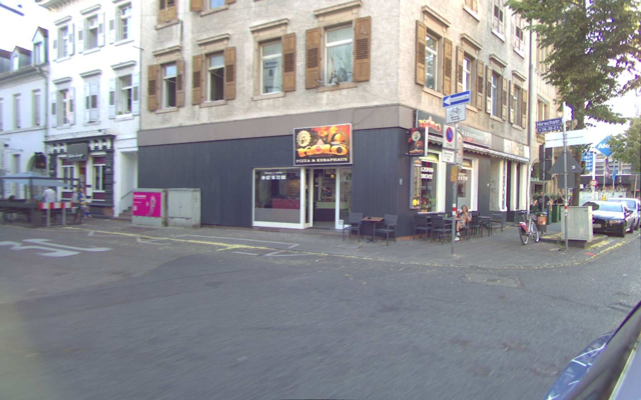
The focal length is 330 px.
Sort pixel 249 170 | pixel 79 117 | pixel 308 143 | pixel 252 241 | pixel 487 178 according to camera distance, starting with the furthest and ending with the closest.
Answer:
pixel 79 117
pixel 487 178
pixel 249 170
pixel 308 143
pixel 252 241

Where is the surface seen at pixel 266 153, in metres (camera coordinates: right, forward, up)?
(-1.91, 12.76, 1.58)

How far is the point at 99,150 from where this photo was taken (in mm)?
17910

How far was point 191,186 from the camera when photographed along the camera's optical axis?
569 inches

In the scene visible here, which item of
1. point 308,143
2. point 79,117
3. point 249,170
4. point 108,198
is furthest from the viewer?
point 79,117

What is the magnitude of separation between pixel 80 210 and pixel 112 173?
254 centimetres

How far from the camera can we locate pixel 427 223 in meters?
10.8

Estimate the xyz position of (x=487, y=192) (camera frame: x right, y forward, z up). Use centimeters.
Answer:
(767, 1488, 18)

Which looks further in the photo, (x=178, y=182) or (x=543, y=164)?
(x=178, y=182)

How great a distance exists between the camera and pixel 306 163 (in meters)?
11.8

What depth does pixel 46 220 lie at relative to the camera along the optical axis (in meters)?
15.4

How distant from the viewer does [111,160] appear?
56.4 ft

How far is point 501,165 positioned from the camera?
16.2 metres

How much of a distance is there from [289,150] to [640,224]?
58.8ft

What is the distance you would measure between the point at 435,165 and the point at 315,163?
484 centimetres

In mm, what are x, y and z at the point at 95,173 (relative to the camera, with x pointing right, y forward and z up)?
(-12423, 18630, 1226)

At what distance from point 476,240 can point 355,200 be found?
4231 mm

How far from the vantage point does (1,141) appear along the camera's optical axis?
865 inches

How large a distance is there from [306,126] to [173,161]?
701 centimetres

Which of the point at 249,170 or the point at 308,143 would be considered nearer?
the point at 308,143

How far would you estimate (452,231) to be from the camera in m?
11.1

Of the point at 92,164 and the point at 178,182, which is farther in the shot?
the point at 92,164

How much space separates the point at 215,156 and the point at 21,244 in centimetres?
676
